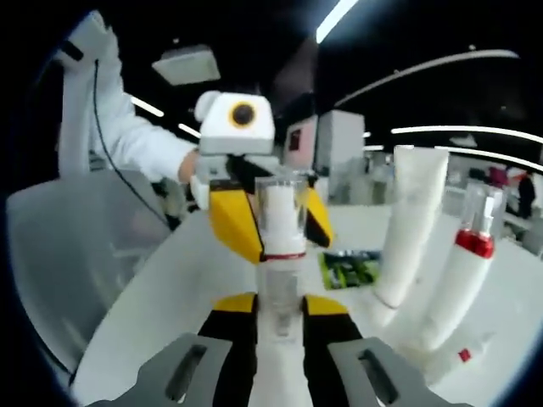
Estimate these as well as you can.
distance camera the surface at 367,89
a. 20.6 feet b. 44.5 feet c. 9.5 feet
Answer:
c
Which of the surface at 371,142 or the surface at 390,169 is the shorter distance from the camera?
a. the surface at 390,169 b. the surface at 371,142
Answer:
a
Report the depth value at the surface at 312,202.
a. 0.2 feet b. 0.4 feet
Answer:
b
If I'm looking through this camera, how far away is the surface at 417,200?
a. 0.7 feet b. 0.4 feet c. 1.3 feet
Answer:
b
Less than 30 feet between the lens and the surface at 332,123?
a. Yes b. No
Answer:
a
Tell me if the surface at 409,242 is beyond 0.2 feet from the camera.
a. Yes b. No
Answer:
a
